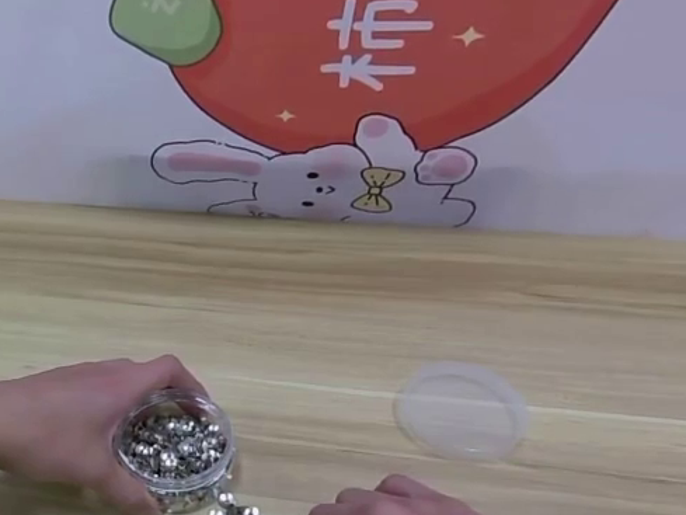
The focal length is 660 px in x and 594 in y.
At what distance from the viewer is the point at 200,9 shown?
1.389ft

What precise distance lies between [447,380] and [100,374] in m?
0.228

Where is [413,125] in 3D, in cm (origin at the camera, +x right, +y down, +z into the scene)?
(4.3, -9.6, 49.0)

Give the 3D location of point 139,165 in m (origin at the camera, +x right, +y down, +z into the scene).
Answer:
(-0.154, -0.082, 0.505)

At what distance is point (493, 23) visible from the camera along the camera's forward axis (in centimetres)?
45.2

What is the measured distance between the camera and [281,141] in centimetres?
49.5

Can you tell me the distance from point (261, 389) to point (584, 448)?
0.190 m

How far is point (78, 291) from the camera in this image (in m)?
0.466

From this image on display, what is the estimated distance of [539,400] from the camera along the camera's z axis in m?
0.451

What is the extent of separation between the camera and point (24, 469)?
0.908ft

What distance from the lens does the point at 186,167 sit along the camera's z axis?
0.507 metres

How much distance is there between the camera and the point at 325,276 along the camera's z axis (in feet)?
1.682

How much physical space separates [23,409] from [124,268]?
223 mm

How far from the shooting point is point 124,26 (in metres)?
0.425

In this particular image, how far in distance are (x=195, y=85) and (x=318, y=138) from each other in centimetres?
9.6

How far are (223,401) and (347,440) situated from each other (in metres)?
0.081

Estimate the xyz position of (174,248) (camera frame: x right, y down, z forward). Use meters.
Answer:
(-0.130, -0.010, 0.520)
